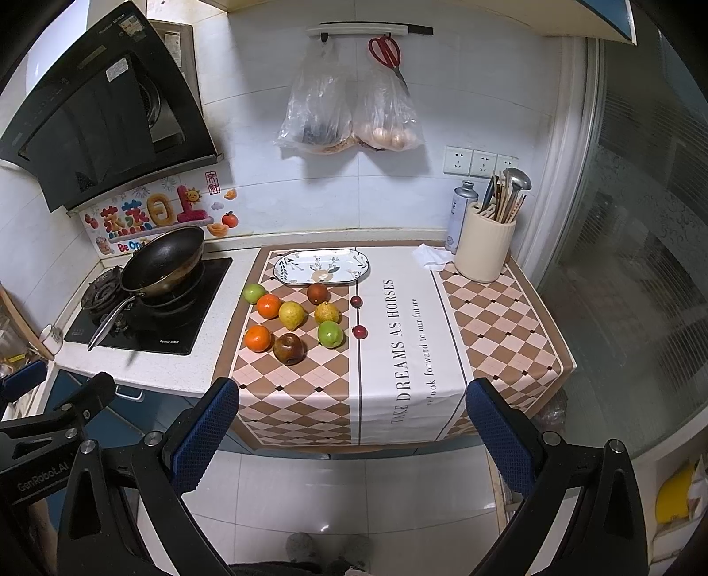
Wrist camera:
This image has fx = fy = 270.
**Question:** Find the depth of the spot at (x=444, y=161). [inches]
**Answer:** 27.7

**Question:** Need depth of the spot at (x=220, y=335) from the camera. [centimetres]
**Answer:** 61.9

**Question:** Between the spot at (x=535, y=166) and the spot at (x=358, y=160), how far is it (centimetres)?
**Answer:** 58.6

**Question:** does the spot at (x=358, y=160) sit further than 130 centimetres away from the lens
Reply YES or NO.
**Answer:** NO.

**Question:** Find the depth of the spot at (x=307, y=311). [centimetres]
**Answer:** 67.2

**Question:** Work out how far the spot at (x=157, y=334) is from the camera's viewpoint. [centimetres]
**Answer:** 61.0

